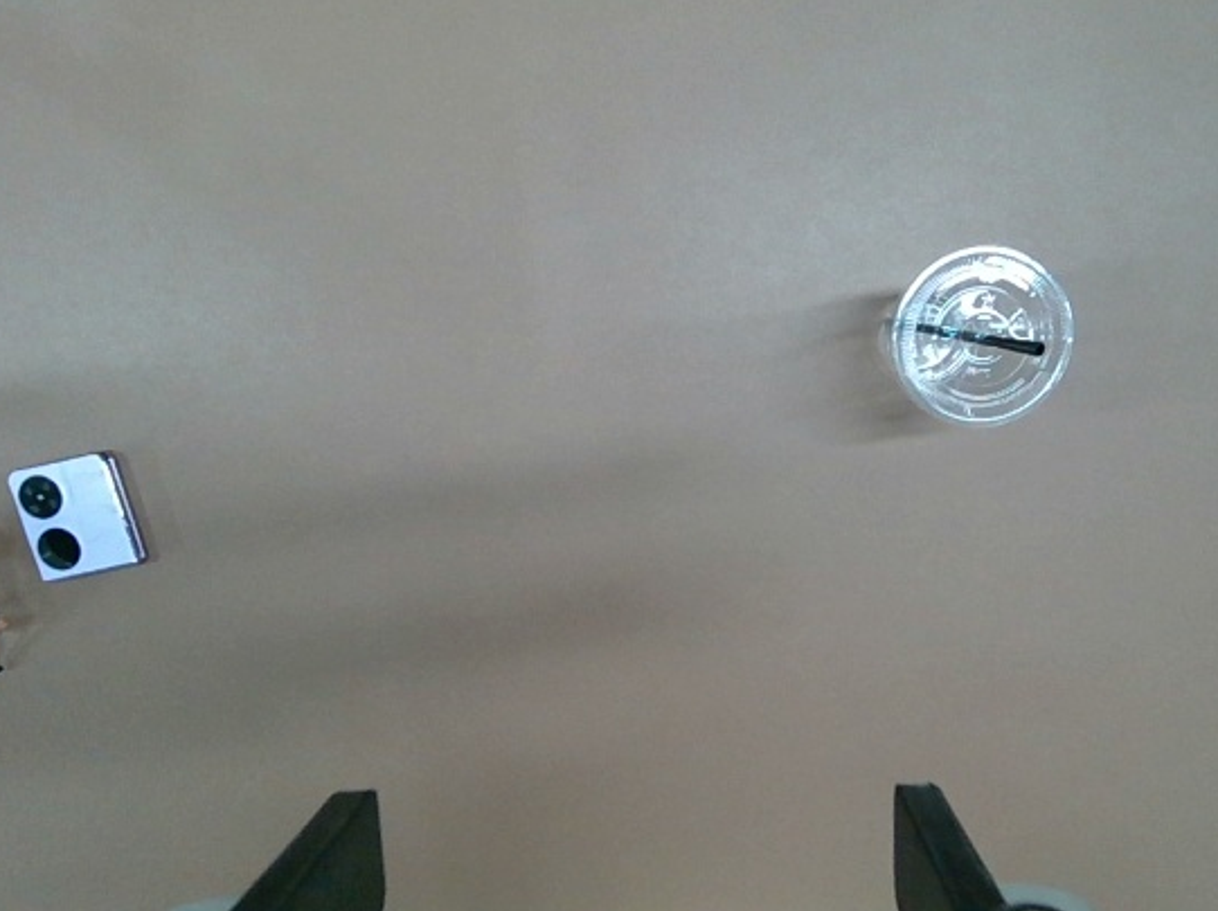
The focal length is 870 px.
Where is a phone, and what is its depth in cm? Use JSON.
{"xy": [75, 518], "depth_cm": 62.7}
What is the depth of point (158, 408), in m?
0.630
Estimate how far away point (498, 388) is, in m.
0.623
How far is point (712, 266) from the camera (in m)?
0.605
